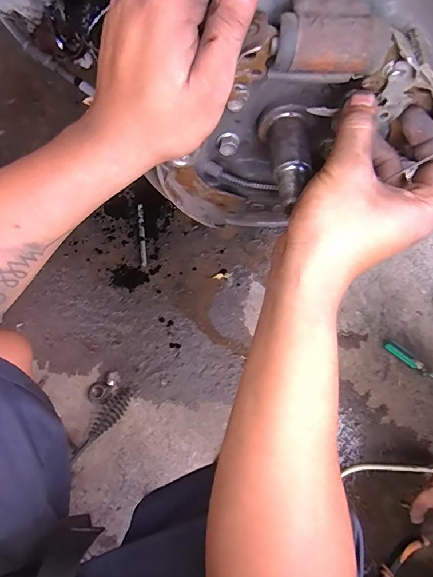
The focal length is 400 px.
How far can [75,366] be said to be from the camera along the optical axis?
71.4 centimetres

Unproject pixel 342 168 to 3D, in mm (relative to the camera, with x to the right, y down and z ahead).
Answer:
(72, -70, 240)

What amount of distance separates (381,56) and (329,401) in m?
0.196

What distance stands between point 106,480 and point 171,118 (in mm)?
616

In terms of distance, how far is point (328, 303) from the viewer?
0.246 metres

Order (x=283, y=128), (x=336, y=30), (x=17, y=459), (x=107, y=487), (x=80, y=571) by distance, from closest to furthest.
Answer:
(x=336, y=30)
(x=283, y=128)
(x=80, y=571)
(x=17, y=459)
(x=107, y=487)

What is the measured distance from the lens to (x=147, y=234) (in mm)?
823

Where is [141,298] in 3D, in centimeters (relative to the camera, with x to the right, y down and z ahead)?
(-14.9, 1.9, 77.6)

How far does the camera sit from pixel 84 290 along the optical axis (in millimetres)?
762

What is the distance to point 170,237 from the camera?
827 millimetres

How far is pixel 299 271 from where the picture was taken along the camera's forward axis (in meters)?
0.246

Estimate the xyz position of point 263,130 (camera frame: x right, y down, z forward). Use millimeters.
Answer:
(35, -120, 308)

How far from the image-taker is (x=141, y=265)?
31.35 inches

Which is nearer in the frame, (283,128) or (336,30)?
(336,30)

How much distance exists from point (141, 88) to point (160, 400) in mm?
585

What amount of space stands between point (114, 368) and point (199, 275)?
24.2 cm

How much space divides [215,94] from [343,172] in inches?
3.44

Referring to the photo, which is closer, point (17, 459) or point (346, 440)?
point (17, 459)

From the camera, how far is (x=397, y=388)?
0.752 meters

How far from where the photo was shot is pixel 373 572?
633mm

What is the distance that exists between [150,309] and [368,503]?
19.45 inches

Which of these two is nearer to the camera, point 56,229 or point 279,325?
point 56,229

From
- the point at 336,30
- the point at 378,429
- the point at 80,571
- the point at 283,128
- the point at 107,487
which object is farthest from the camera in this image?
the point at 378,429
